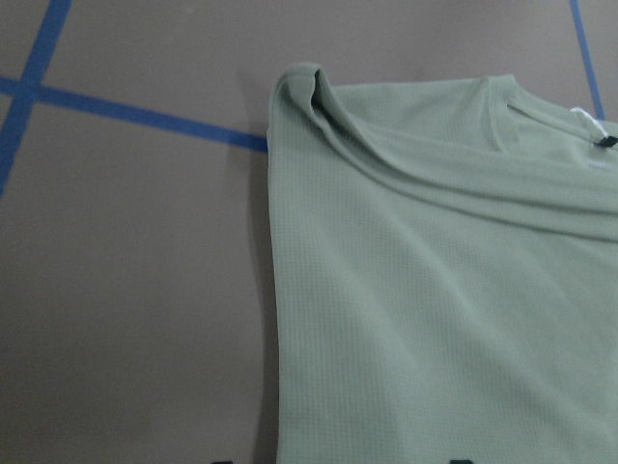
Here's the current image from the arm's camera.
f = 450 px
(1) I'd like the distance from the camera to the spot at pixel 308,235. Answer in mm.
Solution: 238 mm.
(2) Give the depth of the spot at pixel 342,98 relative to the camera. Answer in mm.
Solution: Roughly 272 mm.
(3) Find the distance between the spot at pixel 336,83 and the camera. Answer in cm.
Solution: 28.3 cm, roughly.
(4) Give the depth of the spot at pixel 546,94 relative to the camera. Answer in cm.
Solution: I'd say 35.1 cm.
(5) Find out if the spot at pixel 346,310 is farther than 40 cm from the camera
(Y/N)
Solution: N
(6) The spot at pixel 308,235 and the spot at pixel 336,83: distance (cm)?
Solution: About 10.7 cm, straight-line.
